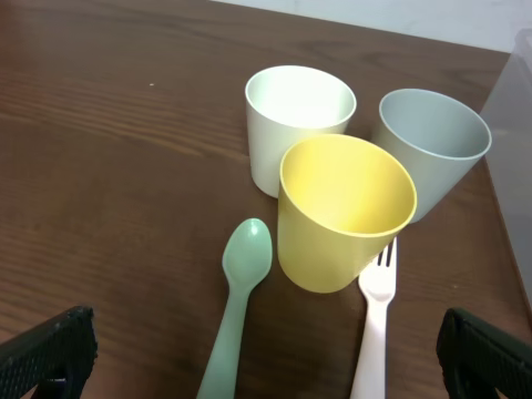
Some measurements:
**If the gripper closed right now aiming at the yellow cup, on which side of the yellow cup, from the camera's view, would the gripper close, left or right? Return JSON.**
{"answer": "left"}

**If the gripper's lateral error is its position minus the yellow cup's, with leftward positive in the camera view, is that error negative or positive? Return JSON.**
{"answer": "positive"}

